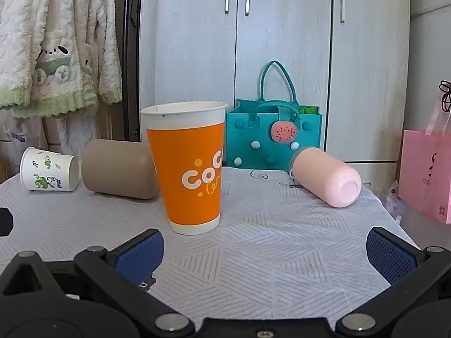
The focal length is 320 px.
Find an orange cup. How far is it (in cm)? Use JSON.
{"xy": [188, 170], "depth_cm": 30.2}
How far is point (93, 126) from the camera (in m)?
1.06
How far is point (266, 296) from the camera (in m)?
0.24
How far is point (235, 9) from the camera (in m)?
1.02
